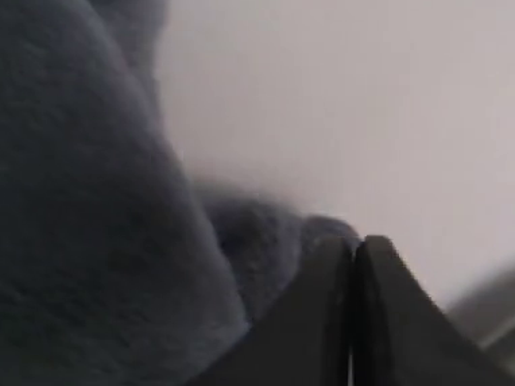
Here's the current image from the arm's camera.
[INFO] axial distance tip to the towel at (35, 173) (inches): 1.2
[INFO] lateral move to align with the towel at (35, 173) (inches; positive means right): -2.6
